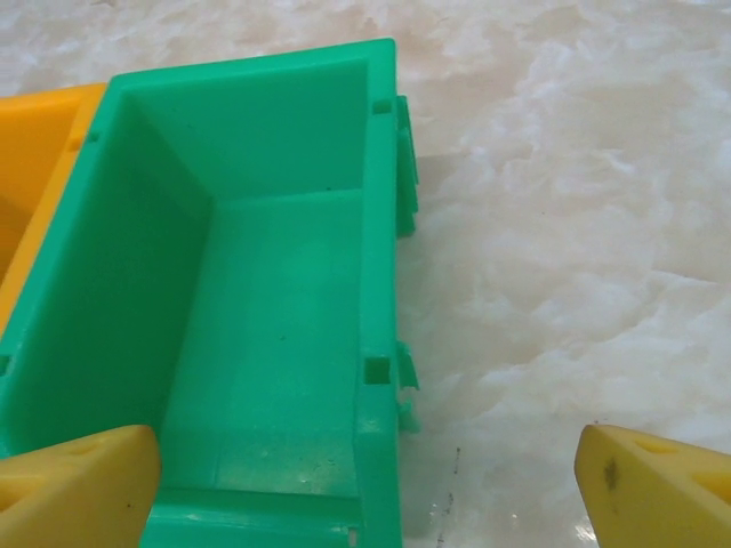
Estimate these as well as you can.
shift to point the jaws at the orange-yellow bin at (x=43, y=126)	Left: 14.3 centimeters, up: 4.8 centimeters.
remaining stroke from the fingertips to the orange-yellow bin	13.9 centimeters.
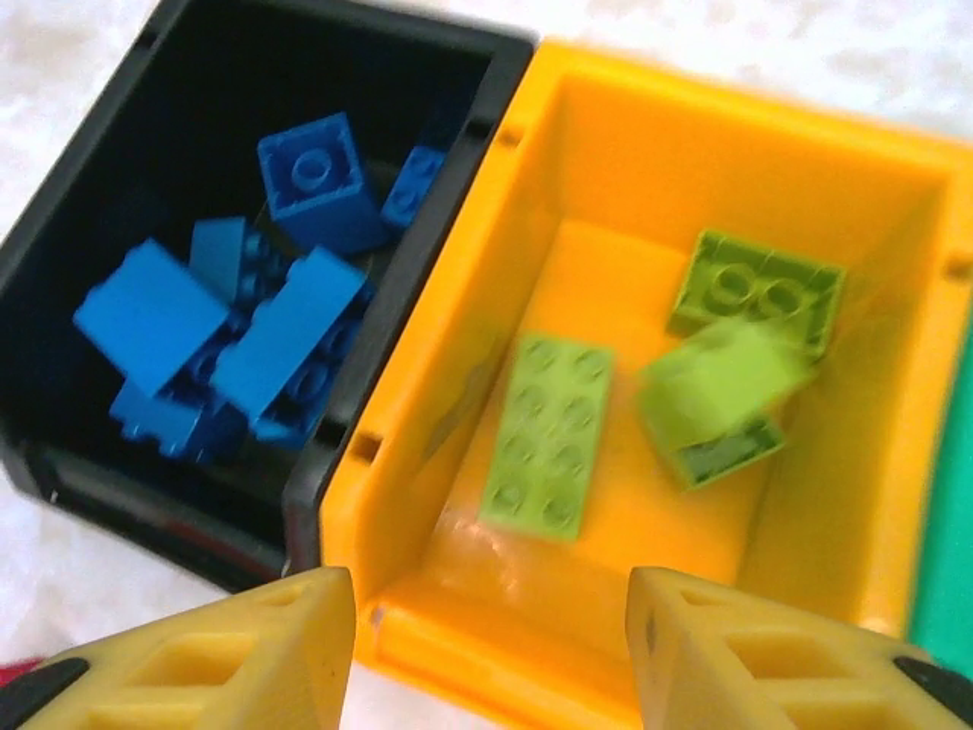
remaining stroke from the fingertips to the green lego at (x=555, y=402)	9.9 centimeters.
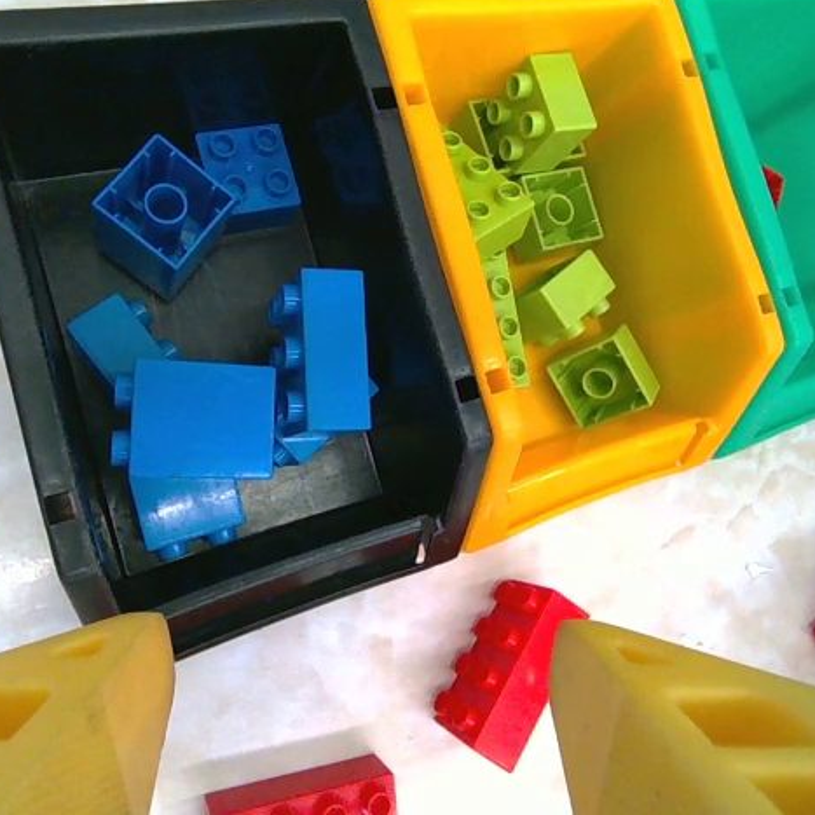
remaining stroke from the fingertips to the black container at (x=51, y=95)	14.3 centimeters.
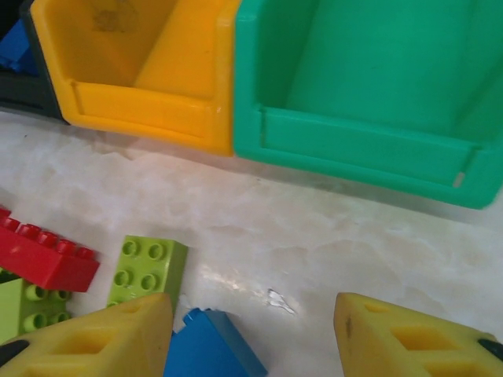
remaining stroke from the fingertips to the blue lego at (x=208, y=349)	2.1 centimeters.
